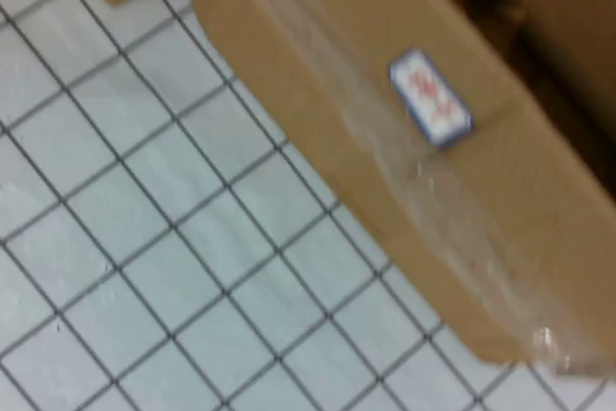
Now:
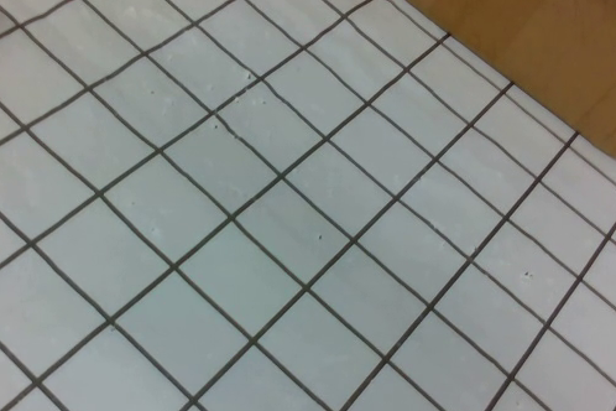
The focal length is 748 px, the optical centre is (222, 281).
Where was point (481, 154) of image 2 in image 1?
[330, 353]
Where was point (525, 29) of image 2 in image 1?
[400, 236]
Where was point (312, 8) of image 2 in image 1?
[195, 174]
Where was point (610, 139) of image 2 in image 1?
[470, 344]
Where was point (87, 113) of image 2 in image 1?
out of view
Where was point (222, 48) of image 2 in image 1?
[85, 232]
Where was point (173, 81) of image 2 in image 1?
[26, 275]
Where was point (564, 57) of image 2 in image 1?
[432, 274]
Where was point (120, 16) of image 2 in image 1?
out of view
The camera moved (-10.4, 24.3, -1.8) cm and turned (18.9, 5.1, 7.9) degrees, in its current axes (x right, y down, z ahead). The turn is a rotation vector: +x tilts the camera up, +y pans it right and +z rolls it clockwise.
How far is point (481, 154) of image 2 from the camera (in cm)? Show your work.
In image 1: (330, 353)
Lens distortion: small
Corrected for the turn = (330, 353) rotated by (-18.9, -5.1, -7.9) degrees = (296, 605)
Parallax in y = 605 - 154 = 451 px
Pixels from centre = 605 - 281 = 324 px
Depth = (focal length * move down - pixels from centre * move ahead) / parallax = (748 * 24.3 - 324 * (-1.8)) / 451 = (18176.4 - (-583.2)) / 451 = 18759.6 / 451 = 41.6 cm
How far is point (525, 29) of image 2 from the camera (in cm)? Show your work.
In image 1: (400, 236)
Lens distortion: small
Corrected for the turn = (400, 236) rotated by (-18.9, -5.1, -7.9) degrees = (344, 465)
Parallax in y = 465 - 29 = 436 px
Pixels from centre = 465 - 281 = 184 px
Depth = (focal length * move down - pixels from centre * move ahead) / parallax = (748 * 24.3 - 184 * (-1.8)) / 436 = (18176.4 - (-331.2)) / 436 = 18507.6 / 436 = 42.4 cm
